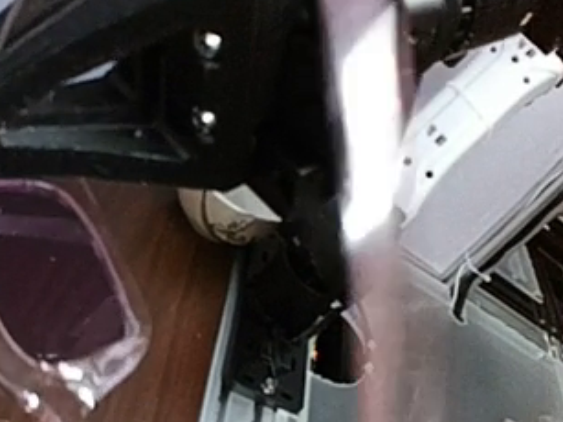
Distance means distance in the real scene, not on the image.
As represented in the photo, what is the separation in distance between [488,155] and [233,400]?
1.326 feet

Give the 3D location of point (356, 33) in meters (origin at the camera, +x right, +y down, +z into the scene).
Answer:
(0.017, -0.039, 0.131)

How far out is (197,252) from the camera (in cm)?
54.0

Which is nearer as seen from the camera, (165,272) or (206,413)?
(206,413)

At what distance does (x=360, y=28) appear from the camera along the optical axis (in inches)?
5.14

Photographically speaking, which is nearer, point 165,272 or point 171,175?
point 171,175

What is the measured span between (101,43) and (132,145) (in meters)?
0.03

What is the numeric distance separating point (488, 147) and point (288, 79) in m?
0.57

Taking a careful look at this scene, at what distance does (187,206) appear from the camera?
53.6cm

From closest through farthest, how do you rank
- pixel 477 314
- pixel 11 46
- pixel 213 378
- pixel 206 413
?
pixel 11 46 < pixel 206 413 < pixel 213 378 < pixel 477 314

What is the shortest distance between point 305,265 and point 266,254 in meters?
0.08

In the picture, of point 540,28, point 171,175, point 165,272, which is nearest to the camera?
point 171,175

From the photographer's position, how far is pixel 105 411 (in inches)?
14.83

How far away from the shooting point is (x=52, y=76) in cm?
11.6

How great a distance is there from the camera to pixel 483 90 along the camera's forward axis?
44.0cm

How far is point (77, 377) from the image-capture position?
0.370 feet

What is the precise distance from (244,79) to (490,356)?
66.1 cm

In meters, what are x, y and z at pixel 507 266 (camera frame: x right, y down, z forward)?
(0.358, 0.081, 0.934)

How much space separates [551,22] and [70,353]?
21.1 cm

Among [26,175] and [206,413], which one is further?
[206,413]

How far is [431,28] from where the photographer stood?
17.1 cm

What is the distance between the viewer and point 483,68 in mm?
444

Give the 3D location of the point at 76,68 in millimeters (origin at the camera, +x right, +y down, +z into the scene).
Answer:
(-41, -29, 118)
